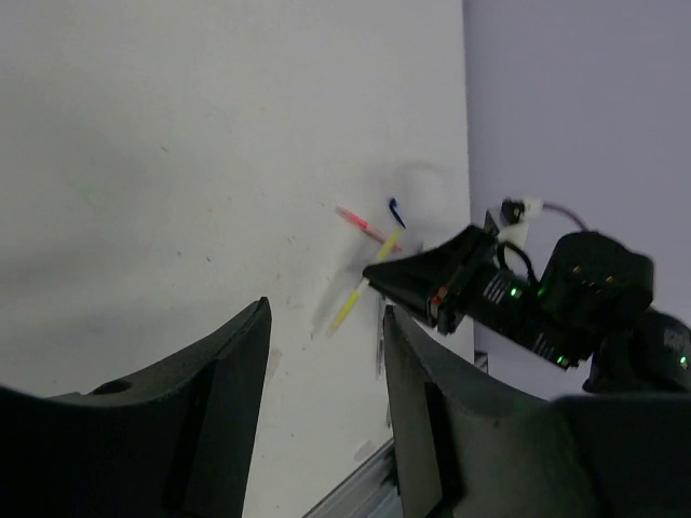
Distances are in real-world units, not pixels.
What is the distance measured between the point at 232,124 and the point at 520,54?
0.638 metres

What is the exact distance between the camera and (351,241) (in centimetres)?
48.4

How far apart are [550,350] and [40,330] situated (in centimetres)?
36.9

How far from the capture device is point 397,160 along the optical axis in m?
0.567

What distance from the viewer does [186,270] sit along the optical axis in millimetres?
316

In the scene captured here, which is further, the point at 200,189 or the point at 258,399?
the point at 200,189

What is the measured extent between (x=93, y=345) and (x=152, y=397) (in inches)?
9.36

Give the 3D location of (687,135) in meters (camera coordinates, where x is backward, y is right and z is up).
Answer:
(-0.636, 0.522, 0.192)

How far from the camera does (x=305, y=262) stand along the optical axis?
0.423m

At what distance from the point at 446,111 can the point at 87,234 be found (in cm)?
59.0

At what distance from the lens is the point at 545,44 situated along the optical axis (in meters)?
0.732

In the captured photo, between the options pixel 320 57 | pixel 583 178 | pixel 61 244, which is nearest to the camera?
pixel 61 244

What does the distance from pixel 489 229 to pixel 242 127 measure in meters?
0.272

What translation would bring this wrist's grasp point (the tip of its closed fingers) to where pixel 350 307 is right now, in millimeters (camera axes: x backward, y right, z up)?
(-328, 13, -33)

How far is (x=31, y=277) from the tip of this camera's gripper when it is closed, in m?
0.192

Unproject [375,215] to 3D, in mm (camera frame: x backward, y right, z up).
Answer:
(-523, 39, 57)

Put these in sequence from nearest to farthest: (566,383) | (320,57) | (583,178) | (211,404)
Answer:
(211,404)
(320,57)
(583,178)
(566,383)

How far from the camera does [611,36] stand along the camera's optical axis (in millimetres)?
675

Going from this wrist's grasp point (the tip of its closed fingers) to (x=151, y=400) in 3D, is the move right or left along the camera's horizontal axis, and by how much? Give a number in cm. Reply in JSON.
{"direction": "left", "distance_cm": 2.4}

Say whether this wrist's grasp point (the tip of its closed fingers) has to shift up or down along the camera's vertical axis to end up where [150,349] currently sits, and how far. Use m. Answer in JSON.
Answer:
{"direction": "down", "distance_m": 0.044}

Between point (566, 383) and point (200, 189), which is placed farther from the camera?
point (566, 383)

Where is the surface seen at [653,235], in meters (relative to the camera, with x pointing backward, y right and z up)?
(-0.675, 0.500, 0.042)

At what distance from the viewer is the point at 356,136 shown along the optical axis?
0.489 meters

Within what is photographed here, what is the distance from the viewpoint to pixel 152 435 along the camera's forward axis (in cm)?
6.1

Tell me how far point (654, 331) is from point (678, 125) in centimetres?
48.4

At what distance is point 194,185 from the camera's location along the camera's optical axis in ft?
1.049

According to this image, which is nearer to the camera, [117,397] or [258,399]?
[117,397]
